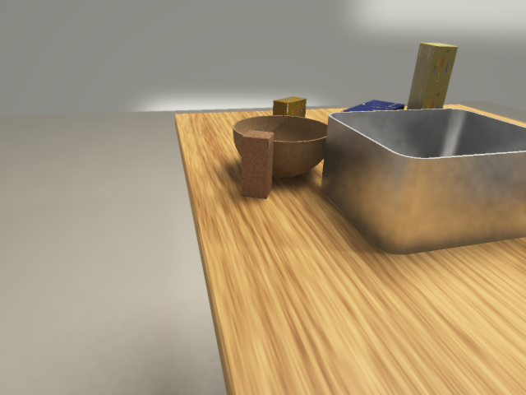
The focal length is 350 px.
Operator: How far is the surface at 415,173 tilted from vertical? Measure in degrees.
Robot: 0 deg
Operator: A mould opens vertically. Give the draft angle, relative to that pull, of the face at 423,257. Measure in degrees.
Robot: 90 deg
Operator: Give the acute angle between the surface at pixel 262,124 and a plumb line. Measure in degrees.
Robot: 6 deg
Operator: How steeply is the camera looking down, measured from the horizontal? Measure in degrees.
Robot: 26 deg
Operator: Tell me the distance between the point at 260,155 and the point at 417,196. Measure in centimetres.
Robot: 16.9 centimeters
